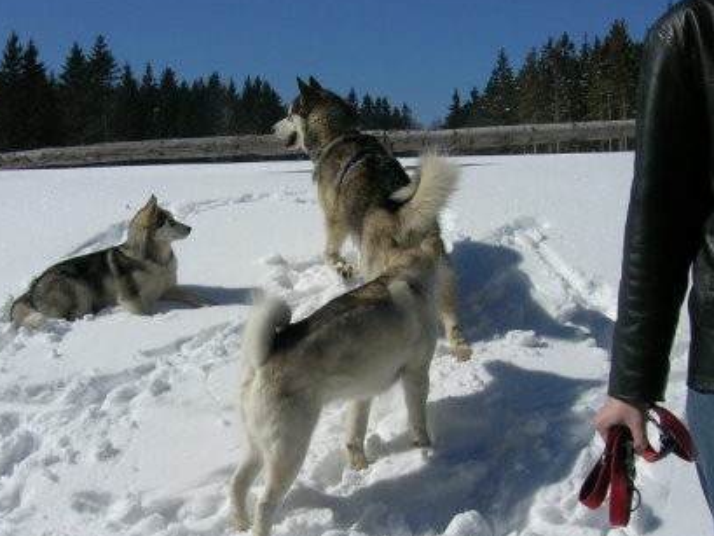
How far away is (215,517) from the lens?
195 inches

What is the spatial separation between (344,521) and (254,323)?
121 centimetres

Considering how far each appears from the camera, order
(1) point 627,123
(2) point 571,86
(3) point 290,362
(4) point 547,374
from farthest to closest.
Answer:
(2) point 571,86 → (1) point 627,123 → (4) point 547,374 → (3) point 290,362

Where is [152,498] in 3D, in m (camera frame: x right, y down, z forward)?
(-1.19, 1.35, 5.12)

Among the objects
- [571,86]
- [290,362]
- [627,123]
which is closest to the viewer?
[290,362]

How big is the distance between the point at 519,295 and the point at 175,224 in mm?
3635

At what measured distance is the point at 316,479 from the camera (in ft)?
17.7

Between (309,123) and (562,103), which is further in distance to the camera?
(562,103)

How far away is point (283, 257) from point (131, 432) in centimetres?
349

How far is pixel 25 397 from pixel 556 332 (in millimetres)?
4014

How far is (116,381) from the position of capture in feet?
21.8

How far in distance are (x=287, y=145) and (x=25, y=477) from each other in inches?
232

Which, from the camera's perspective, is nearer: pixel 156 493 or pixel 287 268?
pixel 156 493

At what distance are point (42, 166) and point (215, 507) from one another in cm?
1472

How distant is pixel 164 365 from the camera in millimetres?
6843

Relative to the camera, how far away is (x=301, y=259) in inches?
352

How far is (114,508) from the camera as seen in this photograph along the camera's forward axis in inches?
197

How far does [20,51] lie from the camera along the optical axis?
53248 mm

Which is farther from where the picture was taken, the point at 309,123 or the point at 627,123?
the point at 627,123

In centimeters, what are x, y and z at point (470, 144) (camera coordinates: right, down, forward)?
(202, -220, 1623)

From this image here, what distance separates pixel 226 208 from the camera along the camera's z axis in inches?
441

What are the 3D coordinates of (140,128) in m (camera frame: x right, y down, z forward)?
(-15.84, -10.19, 65.41)

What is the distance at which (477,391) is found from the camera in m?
6.09
